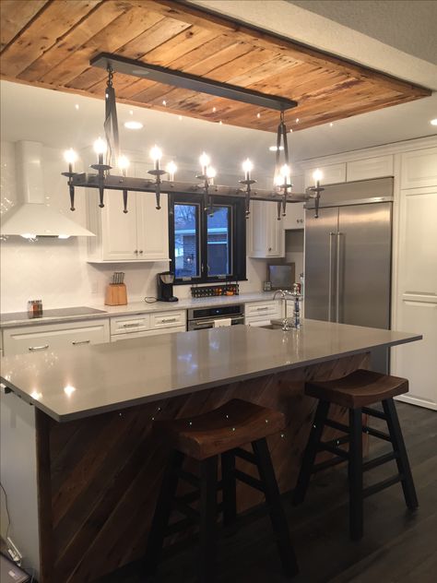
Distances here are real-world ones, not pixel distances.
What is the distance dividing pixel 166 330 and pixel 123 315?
0.50 meters

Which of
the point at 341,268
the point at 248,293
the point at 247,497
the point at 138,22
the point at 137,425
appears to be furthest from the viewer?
the point at 248,293

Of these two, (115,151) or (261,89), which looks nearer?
(115,151)

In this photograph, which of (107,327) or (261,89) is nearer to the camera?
(261,89)

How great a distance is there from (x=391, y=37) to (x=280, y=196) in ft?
3.63

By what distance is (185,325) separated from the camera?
453 centimetres

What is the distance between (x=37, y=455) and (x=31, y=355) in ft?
2.31

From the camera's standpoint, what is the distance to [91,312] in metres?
4.03

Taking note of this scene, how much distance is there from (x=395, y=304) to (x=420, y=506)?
2.03 meters

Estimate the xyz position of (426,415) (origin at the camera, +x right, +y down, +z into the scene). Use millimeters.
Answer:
(1772, 1057, 3998)

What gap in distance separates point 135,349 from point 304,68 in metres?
1.66

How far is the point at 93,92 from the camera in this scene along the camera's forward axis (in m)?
2.54

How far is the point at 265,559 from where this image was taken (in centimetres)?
218

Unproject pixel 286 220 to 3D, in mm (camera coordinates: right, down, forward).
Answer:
(820, -853, 5676)

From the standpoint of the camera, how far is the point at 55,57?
2.09m

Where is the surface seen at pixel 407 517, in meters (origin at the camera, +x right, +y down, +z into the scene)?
(1.01, 1.20, 2.50)

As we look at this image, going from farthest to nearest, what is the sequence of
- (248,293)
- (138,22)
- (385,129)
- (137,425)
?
(248,293) > (385,129) > (137,425) > (138,22)

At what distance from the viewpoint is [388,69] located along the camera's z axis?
2.27 m

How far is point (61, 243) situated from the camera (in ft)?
14.0

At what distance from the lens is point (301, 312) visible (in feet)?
16.9

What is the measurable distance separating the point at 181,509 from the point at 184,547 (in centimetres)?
39

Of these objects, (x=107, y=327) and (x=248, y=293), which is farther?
(x=248, y=293)

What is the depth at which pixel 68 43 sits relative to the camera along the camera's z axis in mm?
1955
